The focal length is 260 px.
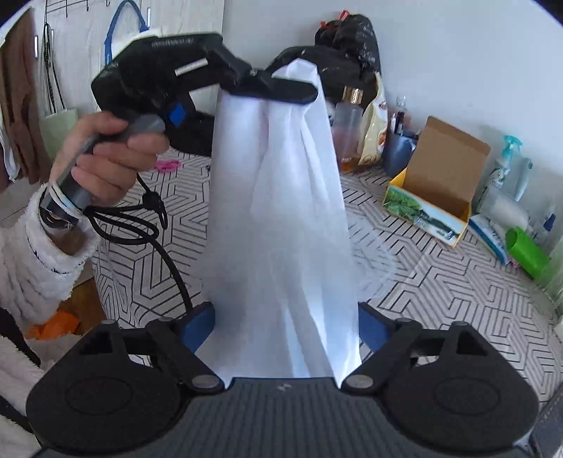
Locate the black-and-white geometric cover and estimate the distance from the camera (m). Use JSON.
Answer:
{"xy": [440, 282], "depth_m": 0.343}

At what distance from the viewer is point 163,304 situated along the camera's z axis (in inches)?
11.09

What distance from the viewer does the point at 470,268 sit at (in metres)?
0.368

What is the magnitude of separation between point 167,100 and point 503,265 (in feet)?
1.865

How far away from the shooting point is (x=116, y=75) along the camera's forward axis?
0.391 feet

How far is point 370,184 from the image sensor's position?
534mm

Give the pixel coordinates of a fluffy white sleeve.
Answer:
[42, 261]

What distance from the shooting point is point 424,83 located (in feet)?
1.588

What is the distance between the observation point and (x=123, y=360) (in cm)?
5.7

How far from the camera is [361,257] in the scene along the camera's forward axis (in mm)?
370

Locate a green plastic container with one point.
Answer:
(526,254)

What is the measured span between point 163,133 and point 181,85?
0.159 feet

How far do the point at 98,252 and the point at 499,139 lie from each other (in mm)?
812

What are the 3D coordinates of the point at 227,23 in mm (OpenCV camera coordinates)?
(-251, -943, 811)

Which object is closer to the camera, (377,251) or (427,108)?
(377,251)

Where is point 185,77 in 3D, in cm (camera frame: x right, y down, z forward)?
(-6.0, -10.0, 12.6)

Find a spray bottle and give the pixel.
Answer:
(507,159)

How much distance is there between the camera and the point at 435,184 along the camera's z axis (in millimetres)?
465

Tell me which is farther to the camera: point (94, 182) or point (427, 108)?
point (427, 108)

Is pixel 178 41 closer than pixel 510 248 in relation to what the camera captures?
Yes
